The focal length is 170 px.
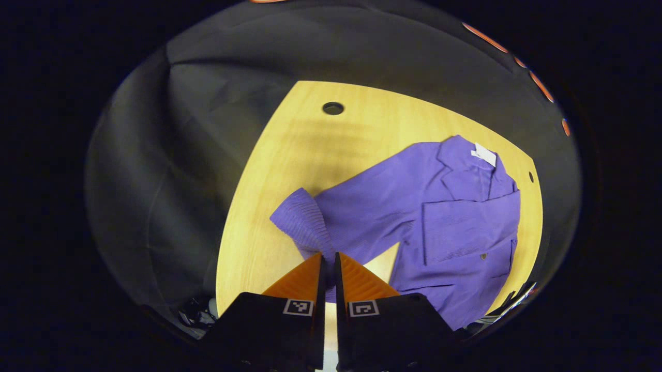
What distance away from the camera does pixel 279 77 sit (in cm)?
42.0

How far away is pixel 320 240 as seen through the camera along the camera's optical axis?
131mm

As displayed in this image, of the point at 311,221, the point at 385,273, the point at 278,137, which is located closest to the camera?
the point at 311,221

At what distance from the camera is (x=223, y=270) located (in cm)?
22.6

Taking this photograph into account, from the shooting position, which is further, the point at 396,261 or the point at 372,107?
the point at 372,107

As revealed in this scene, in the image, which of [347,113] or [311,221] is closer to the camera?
[311,221]

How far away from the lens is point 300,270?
10.4cm

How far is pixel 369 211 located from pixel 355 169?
91 millimetres

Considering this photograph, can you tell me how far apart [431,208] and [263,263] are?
32.3 cm

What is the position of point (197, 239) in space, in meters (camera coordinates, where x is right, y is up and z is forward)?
(-0.558, -0.240, 0.493)

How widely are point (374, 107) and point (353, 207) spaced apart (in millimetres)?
304

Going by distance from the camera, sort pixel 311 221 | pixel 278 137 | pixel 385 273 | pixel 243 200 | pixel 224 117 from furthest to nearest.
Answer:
pixel 224 117, pixel 278 137, pixel 243 200, pixel 385 273, pixel 311 221

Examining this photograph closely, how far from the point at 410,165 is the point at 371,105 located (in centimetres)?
21.4

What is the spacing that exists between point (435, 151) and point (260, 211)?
0.39m

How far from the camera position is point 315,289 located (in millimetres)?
80

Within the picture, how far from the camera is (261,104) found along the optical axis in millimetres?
506

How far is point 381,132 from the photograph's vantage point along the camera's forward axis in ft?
1.12

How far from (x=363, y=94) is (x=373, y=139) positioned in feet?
0.64

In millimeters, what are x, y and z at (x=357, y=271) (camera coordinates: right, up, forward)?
(18, -67, 104)

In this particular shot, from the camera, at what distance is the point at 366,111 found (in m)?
0.36

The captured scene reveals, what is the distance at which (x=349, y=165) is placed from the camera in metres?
0.31

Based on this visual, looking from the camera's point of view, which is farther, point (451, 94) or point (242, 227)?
point (451, 94)

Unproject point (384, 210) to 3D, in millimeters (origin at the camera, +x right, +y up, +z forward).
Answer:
(91, -41, 272)
